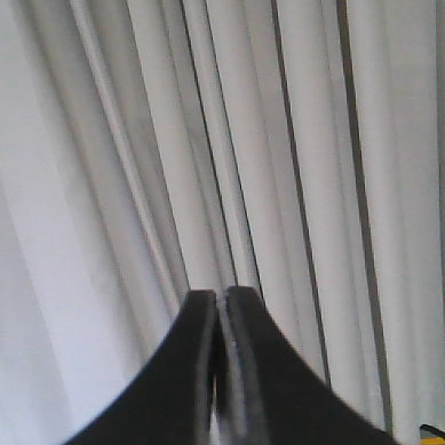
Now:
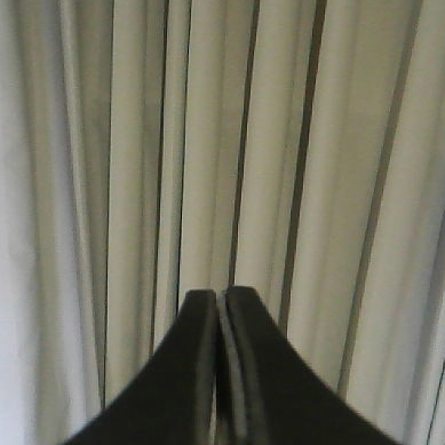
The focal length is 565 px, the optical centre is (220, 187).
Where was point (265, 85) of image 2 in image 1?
[299, 61]
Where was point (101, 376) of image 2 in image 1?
hidden
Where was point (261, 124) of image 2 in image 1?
[303, 101]
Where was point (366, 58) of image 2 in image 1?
[398, 7]
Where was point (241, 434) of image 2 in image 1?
on the gripper
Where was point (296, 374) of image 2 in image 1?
on the gripper
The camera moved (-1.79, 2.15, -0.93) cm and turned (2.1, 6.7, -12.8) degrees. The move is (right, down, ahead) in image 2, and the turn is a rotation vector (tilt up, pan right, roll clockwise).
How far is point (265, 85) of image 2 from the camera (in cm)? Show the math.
Match in image 1: (299, 61)
Lens distortion: small
With the camera's turn undone = (299, 61) rotated by (-2.1, -6.7, 12.8) degrees = (256, 97)
Parallax in y = 97 - 85 = 12 px
Pixels from centre = 97 - 187 = -90 px
Depth = (focal length · move down - pixels from centre · move ahead) / parallax = (565 · 2.15 - (-90) · (-0.93)) / 12 = (1214.75 - 83.7) / 12 = 1131.05 / 12 = 94.3 cm
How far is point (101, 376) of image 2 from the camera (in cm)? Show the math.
Match in image 1: hidden, so can't triangulate
Estimated depth ≈ 116.3 cm
